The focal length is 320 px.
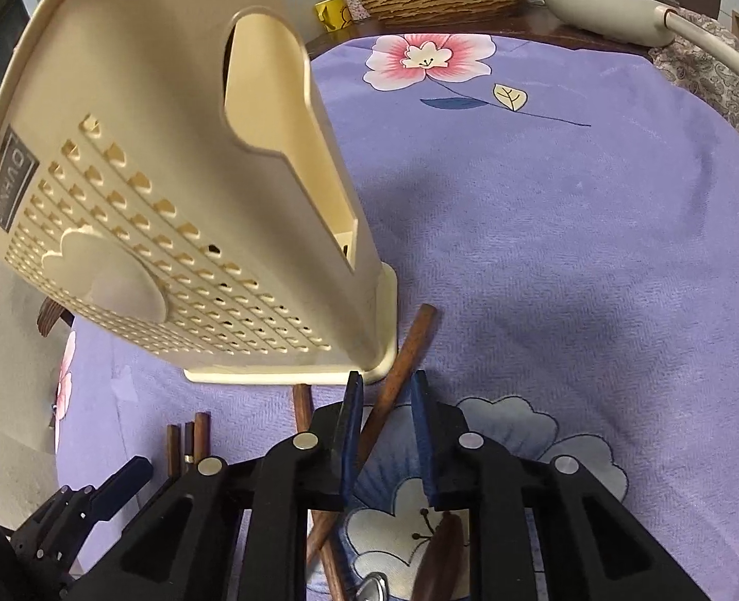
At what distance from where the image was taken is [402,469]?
113mm

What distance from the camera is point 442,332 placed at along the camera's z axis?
0.449ft

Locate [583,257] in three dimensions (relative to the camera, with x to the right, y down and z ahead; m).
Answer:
(0.104, -0.021, 0.128)

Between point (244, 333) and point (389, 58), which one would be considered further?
point (389, 58)

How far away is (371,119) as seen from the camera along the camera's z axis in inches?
9.82

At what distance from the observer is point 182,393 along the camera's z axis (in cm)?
16.6

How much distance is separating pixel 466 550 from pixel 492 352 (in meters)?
0.08

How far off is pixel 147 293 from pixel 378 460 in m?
0.10

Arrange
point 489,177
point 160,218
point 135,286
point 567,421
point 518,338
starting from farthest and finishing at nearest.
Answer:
1. point 489,177
2. point 518,338
3. point 567,421
4. point 135,286
5. point 160,218

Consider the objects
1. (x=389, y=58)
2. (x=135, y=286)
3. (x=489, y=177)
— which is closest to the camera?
(x=135, y=286)

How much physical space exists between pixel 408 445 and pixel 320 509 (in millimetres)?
59

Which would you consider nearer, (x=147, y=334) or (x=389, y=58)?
(x=147, y=334)

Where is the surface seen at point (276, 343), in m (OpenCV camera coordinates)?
(-0.033, 0.015, 0.109)

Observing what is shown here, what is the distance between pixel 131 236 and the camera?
0.176 feet

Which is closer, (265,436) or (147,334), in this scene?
(147,334)

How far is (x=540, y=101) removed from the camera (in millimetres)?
197

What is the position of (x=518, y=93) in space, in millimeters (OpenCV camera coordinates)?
(128, -182, 212)

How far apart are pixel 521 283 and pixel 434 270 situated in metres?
0.04

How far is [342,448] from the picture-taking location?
0.254 feet

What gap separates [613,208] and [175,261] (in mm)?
197

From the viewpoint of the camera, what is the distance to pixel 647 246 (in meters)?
0.12

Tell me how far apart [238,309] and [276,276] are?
0.076ft

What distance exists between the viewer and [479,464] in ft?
0.21
